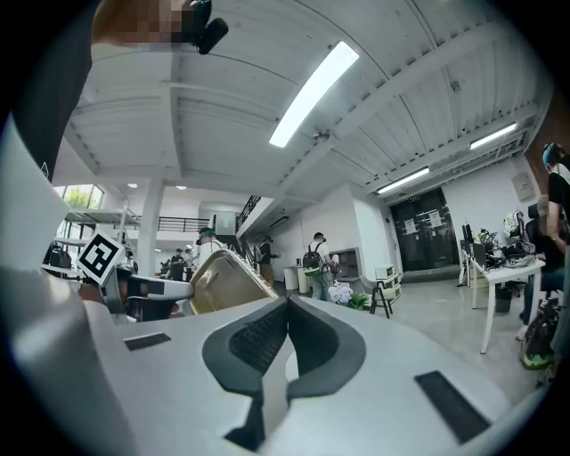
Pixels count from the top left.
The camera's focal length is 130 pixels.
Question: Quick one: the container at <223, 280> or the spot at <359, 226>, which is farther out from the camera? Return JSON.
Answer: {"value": "spot at <359, 226>"}

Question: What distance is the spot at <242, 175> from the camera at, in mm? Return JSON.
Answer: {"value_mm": 2748}

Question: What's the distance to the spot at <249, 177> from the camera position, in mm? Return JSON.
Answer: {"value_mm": 2850}

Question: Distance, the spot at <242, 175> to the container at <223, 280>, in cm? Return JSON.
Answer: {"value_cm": 296.2}

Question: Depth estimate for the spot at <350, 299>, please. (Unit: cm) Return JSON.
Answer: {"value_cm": 65.9}

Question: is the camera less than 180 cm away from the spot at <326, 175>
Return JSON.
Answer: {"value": false}

